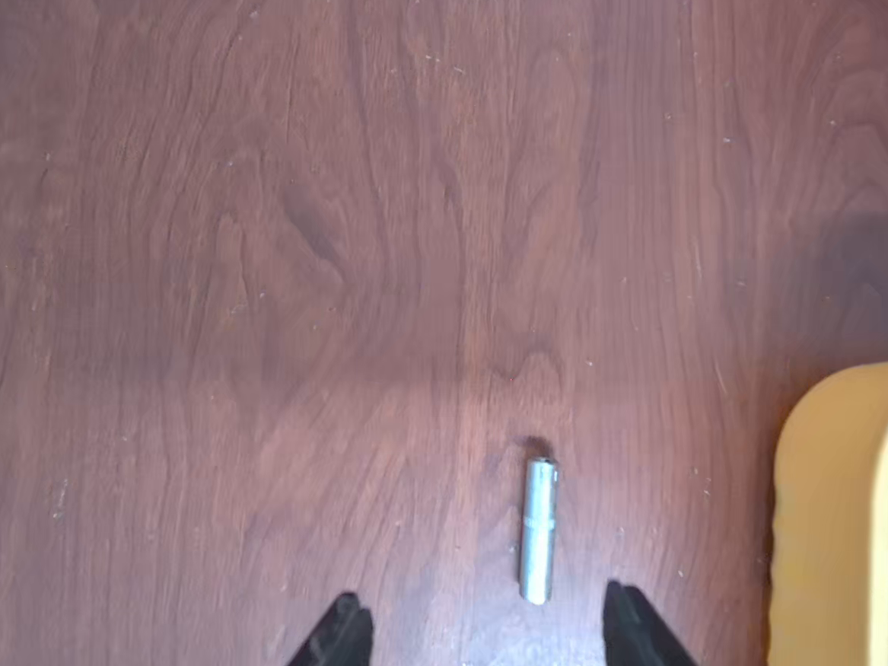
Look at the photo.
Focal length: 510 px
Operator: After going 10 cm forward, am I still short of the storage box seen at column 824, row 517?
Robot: no
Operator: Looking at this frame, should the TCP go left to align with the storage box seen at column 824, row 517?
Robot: no
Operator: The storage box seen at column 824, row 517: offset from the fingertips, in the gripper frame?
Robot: right 10.4 cm, down 4.1 cm, forward 5.4 cm
